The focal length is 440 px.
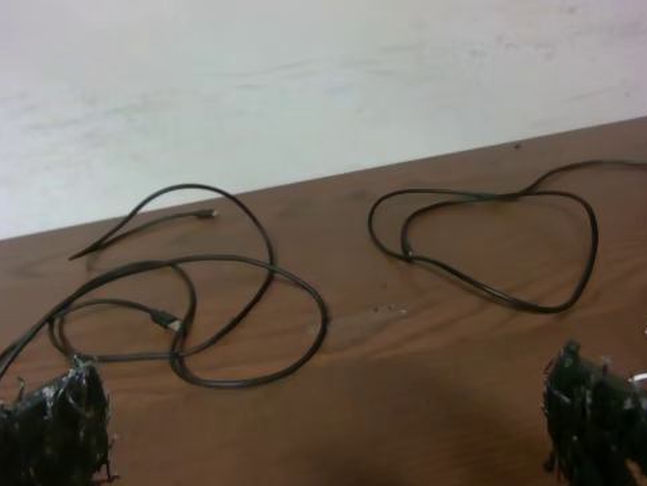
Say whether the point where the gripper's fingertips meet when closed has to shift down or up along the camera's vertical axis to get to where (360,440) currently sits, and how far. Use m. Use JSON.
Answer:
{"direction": "down", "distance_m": 0.087}

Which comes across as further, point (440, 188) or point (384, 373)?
point (440, 188)

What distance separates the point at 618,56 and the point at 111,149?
0.690m

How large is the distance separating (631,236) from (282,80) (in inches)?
16.48

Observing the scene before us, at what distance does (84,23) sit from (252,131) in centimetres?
22.7

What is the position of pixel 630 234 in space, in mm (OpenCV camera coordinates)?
(279, -8, 398)

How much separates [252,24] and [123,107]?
0.631 ft

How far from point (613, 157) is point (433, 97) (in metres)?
0.232

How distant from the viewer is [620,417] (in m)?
0.072

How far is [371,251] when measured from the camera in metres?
0.445

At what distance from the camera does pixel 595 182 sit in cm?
48.7

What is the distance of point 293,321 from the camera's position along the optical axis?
1.220ft

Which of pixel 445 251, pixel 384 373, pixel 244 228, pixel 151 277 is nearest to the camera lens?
pixel 384 373

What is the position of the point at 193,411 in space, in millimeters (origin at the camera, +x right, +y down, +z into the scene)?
(-92, 118, 307)

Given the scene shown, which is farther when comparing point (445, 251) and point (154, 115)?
point (154, 115)

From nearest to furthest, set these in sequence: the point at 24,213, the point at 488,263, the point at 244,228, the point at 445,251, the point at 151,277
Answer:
the point at 488,263, the point at 445,251, the point at 151,277, the point at 244,228, the point at 24,213

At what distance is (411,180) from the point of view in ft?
1.870

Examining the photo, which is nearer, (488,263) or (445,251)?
(488,263)

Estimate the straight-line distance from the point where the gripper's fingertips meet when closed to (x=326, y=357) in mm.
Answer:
242

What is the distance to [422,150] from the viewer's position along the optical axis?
62.5 centimetres

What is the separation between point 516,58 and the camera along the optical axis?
0.575 meters

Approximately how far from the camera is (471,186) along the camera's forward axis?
20.79 inches

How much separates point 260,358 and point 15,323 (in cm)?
27.7

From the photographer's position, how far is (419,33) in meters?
0.546

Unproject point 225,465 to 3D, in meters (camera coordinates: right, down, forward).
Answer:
(-0.060, 0.137, 0.269)

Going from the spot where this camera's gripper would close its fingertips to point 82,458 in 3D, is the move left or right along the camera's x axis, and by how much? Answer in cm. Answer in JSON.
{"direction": "left", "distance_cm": 4.5}

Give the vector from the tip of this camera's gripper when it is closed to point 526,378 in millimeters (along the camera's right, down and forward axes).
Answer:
(134, 54, 192)
